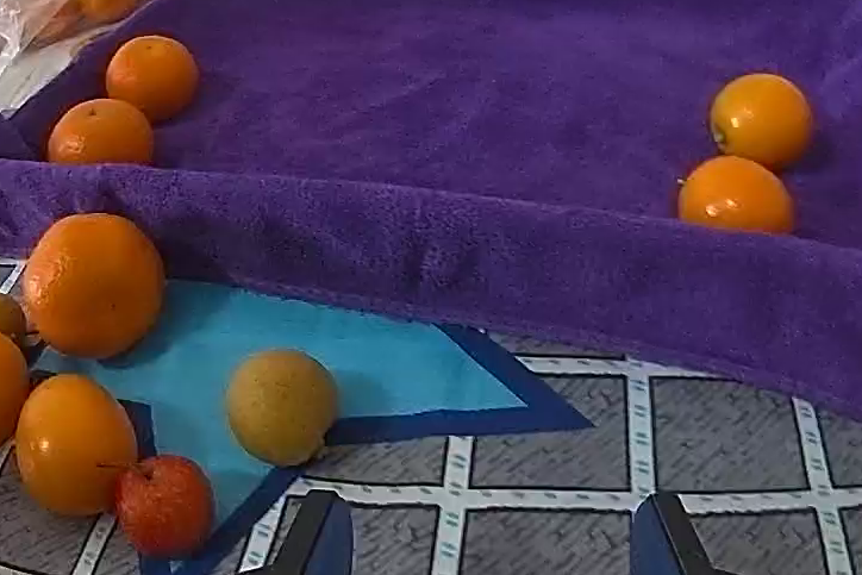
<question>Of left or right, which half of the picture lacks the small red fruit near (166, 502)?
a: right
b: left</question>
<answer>a</answer>
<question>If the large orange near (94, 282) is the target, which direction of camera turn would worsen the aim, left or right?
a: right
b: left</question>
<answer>a</answer>
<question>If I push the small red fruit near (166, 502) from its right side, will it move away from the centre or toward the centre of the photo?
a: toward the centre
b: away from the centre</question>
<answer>b</answer>
